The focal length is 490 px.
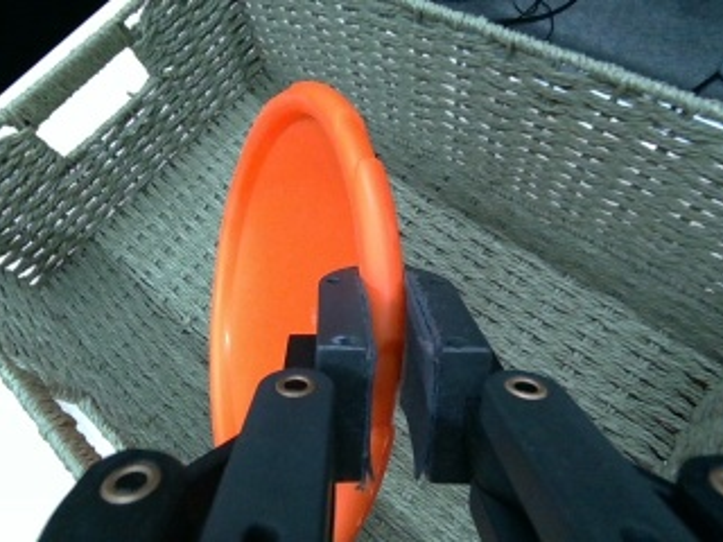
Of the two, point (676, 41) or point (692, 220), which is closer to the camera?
point (692, 220)

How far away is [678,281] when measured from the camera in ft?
0.918

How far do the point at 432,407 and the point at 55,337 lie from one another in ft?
0.963

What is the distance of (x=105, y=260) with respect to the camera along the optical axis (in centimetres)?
35.1

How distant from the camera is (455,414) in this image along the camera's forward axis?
0.252 feet

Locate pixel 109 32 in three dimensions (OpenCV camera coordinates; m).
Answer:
(-0.153, -0.145, 0.288)

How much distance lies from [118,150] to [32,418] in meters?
0.211

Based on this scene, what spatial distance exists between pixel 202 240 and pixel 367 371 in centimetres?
29.6

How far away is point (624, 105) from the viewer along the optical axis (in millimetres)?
219

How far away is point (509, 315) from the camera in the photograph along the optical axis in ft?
0.958

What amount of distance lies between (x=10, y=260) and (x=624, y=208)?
0.379m

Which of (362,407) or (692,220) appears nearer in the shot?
(362,407)

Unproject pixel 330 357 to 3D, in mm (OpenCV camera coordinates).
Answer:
(-5, 13, 76)

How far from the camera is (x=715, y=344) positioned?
0.881 feet

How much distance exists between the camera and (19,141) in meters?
0.280

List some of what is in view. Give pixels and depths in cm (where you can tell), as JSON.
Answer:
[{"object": "plate", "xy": [290, 247]}, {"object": "basket", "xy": [577, 193], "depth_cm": 27.9}]

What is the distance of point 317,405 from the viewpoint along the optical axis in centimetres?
6.7

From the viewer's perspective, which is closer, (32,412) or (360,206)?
(360,206)
